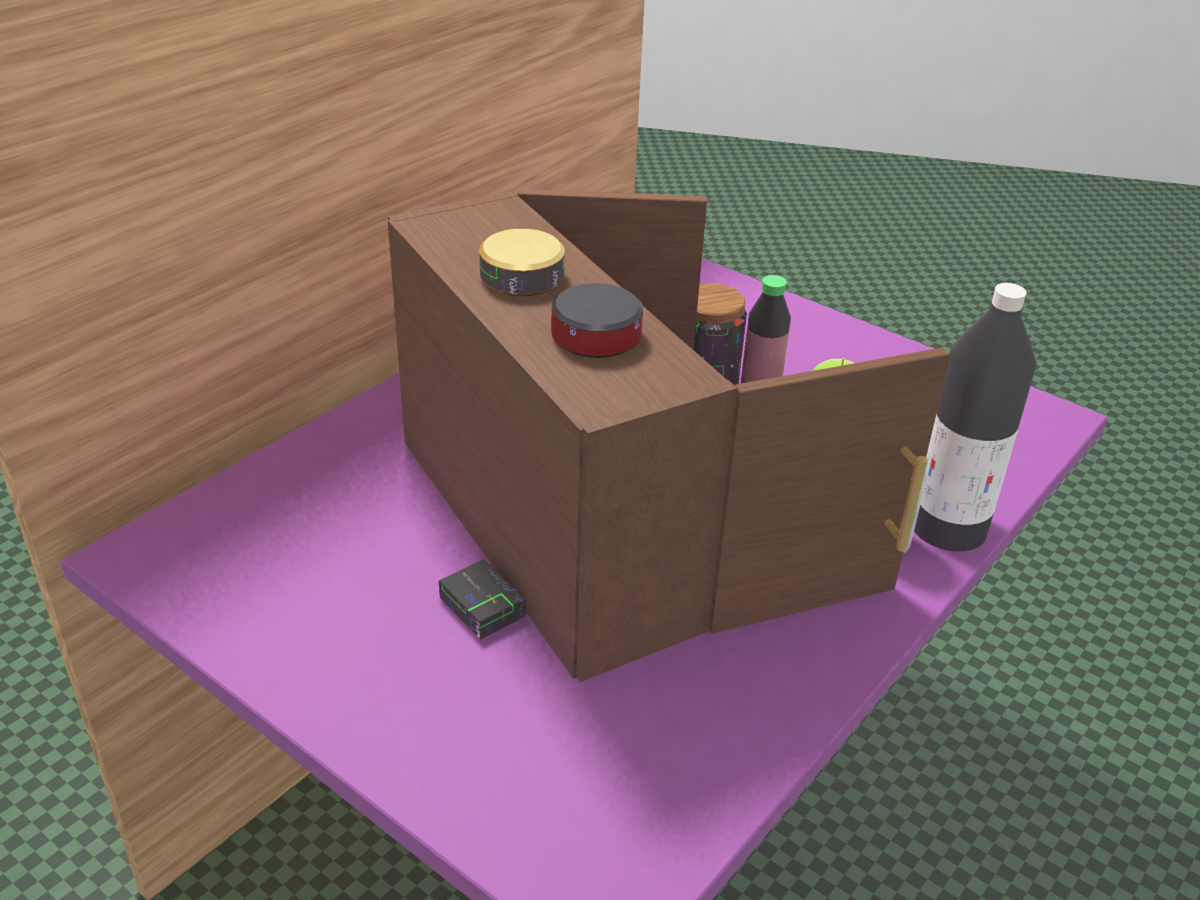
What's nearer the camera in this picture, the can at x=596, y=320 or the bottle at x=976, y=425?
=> the can
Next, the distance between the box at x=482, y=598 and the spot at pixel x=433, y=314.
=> 0.30 m
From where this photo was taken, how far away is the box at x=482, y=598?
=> 1.26 m
